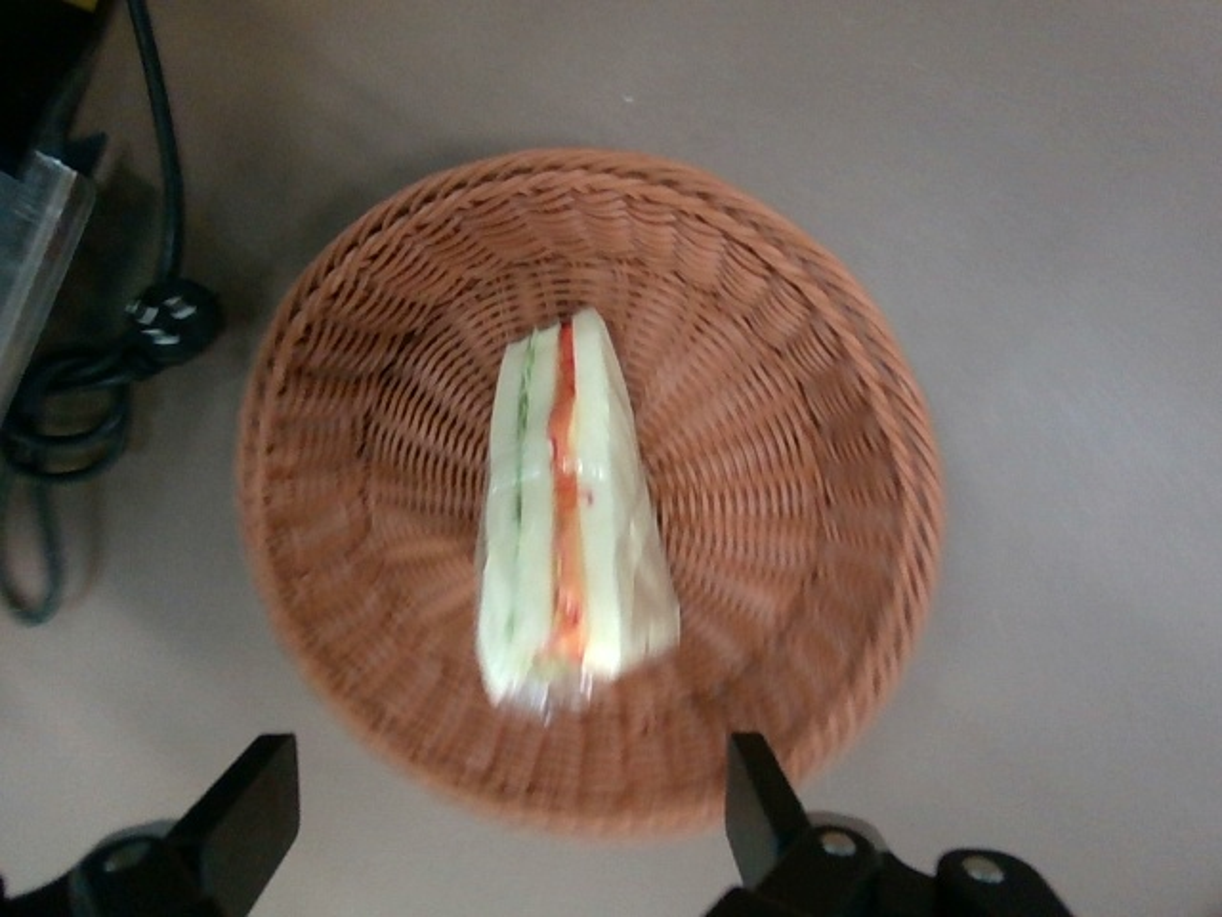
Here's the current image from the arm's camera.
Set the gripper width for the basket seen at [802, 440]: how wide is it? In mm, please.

Approximately 286 mm.

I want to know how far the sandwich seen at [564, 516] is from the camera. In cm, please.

Around 28.2 cm.

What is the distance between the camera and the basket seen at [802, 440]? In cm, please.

31.9 cm.

